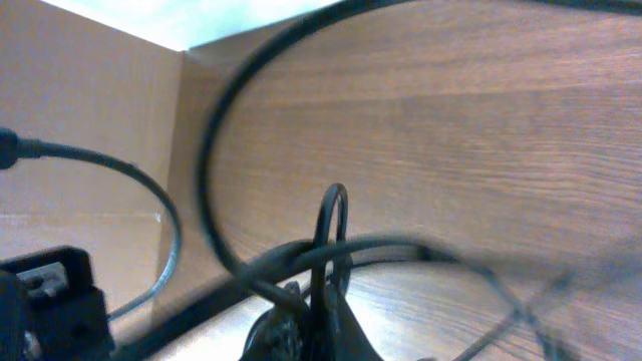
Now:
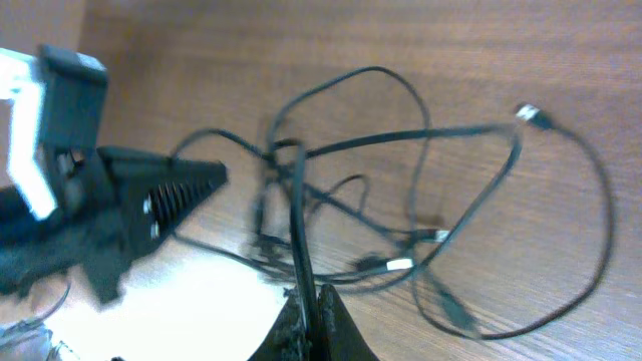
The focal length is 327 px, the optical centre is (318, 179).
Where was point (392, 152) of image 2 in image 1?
[559, 189]
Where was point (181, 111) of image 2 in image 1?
[278, 160]
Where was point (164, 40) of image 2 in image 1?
[254, 91]
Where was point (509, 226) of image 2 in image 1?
out of view
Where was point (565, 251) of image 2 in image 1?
out of view
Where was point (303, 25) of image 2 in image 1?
[410, 52]
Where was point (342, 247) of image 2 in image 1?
[500, 310]
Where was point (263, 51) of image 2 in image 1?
[365, 87]
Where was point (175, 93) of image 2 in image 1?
[270, 143]
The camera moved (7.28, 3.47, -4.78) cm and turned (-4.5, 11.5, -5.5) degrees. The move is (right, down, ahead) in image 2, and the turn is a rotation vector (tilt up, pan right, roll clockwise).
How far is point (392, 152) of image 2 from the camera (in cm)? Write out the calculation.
In image 1: (559, 189)
Lens distortion: small
Without the rotation = (559, 189) rotated by (4.5, -11.5, 5.5) degrees = (469, 181)
Parallax in x = 469 - 392 = 77 px
Pixels from centre = 469 - 318 = 151 px
Depth = (focal length * move right - pixels from centre * move ahead) / parallax = (327 * 7.28 - 151 * (-4.78)) / 77 = (2380.56 - (-721.78)) / 77 = 3102.34 / 77 = 40.3 cm
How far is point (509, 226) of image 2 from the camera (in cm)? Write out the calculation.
In image 1: out of view, so can't triangulate
Depth ~ 33.3 cm
